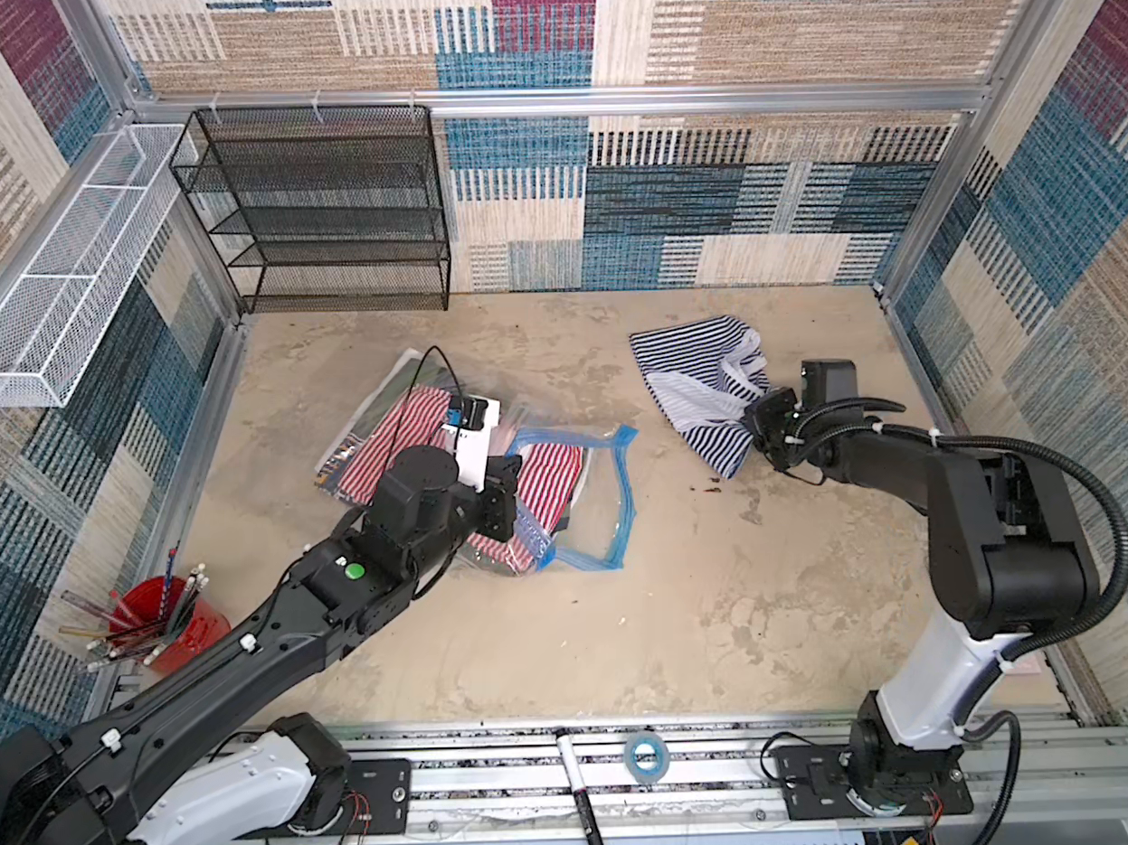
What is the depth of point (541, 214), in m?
1.144
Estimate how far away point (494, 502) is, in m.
0.677
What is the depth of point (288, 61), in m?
0.922
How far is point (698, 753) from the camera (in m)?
0.785
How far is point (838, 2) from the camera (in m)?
0.876
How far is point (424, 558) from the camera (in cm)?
61.0
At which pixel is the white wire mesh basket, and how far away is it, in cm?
(36, 346), 71.7 cm
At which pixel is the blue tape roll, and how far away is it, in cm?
(647, 756), 78.4 cm
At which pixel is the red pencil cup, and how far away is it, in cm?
(164, 623), 80.1 cm
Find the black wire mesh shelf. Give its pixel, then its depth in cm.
(295, 200), 110.2 cm
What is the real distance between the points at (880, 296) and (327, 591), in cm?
109.5
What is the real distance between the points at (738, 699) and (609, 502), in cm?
28.1
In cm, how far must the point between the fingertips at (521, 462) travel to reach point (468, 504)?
12.4
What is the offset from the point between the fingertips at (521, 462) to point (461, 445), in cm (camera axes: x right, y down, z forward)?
-5.5, -3.3, -11.2
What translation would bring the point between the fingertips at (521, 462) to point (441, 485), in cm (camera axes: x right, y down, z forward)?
-6.2, -0.9, -20.1
